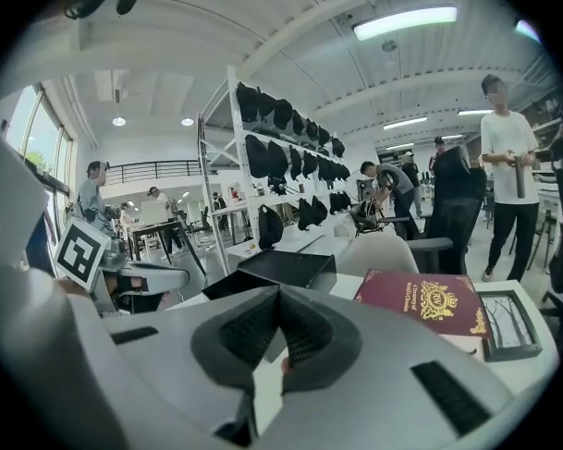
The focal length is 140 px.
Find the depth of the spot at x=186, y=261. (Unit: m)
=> The depth of the spot at x=186, y=261 is 2.136 m.
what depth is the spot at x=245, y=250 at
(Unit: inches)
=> Measured from the camera, the spot at x=245, y=250 is 41.1 in away.
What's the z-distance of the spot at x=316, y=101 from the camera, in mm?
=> Seen from the camera, the spot at x=316, y=101 lies at a depth of 2183 mm.
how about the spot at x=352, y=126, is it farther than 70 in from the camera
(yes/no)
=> Yes
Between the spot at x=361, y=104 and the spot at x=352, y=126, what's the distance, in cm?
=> The estimated distance from the spot at x=352, y=126 to the spot at x=361, y=104 is 115.8 cm.
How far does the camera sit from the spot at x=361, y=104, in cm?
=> The range from the camera to the spot at x=361, y=104 is 216.9 cm.
